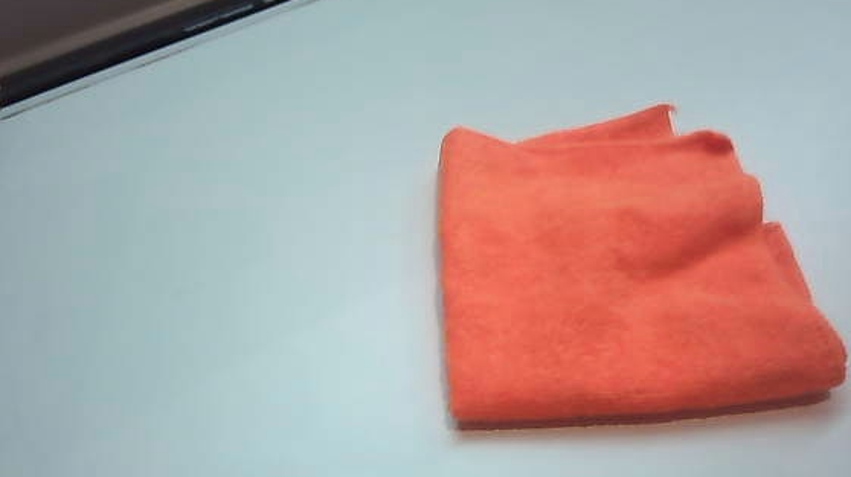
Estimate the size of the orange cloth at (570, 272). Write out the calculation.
Actual span ≈ 15.7 cm
Edges: (442, 287), (789, 248)
Span in the image = sqrt((789 - 442)^2 + (287 - 248)^2) = 349 px
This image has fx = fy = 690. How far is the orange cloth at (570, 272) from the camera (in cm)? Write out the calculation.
Distance from the camera = focal length * actual span / span in the image = 690 * 15.7 / 349 = 31.0 cm
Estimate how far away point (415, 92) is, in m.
0.460
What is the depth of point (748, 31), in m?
0.458
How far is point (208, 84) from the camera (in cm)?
50.2
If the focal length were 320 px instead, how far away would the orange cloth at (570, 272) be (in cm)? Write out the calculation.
Distance from the camera = focal length * actual span / span in the image = 320 * 15.7 / 349 = 14.4 cm
